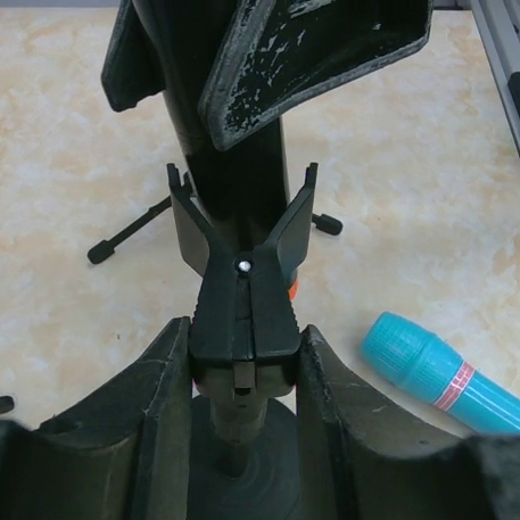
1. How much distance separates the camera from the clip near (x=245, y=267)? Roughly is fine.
15cm
